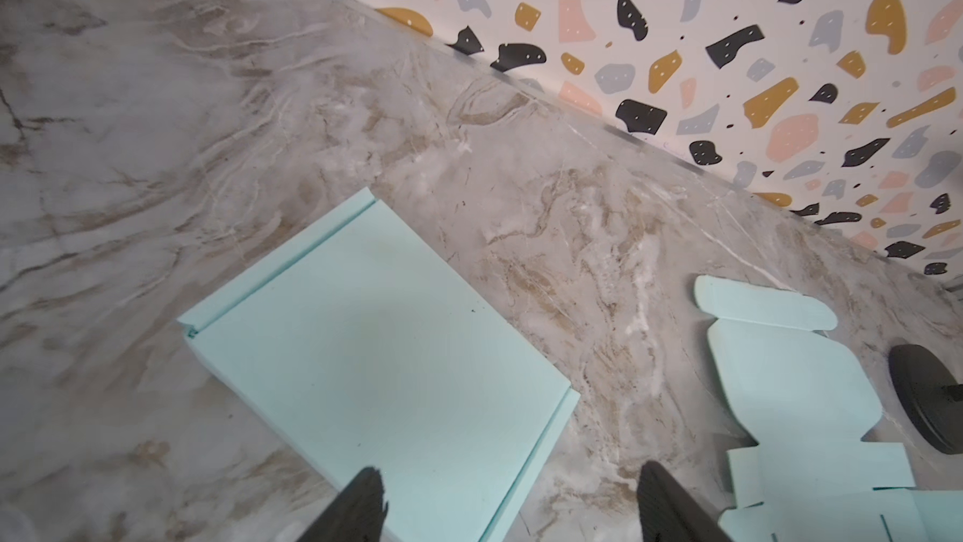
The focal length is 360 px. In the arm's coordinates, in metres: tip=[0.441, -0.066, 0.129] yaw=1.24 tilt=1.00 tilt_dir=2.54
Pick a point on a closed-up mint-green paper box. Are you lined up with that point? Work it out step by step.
Closed-up mint-green paper box: at (379, 345)
Going straight down, the gripper lands at: (437, 489)
Offset right in the image ≈ -0.032 m
Offset up in the image ≈ 0.057 m
Image right, in the arm's axes = (cos(yaw), sin(yaw)) = (cos(1.24), sin(1.24)) = (0.325, 0.946)
Image up, in the arm's axes = (-sin(yaw), cos(yaw)) = (-0.946, 0.325)
Move = offset right · image right + offset up · image up = -0.032 · (0.325, 0.946) + 0.057 · (-0.946, 0.325) = (-0.064, -0.012) m
Target = tip + move = (0.441, -0.066) + (-0.064, -0.012) = (0.377, -0.078) m
Length of the move = √((-0.064)² + (-0.012)²) = 0.065 m
Lined up (within 0.02 m)? 0.065 ≥ 0.02, so no
